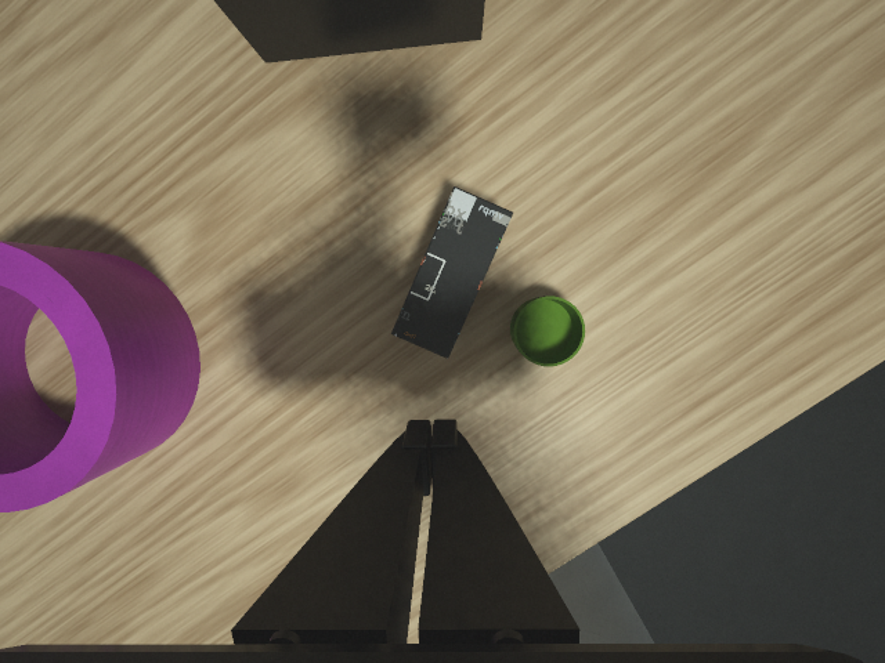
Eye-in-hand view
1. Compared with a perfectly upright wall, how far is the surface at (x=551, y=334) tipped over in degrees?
90°
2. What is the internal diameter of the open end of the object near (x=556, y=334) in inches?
1.1 inches
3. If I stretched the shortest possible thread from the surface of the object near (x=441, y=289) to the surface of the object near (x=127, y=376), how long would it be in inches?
4.0 inches
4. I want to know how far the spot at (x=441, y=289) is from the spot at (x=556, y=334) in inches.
2.5 inches
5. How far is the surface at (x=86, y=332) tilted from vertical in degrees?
90°
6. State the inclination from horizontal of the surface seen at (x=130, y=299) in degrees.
90°
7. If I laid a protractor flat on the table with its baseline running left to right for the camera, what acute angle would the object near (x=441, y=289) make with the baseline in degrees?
66°
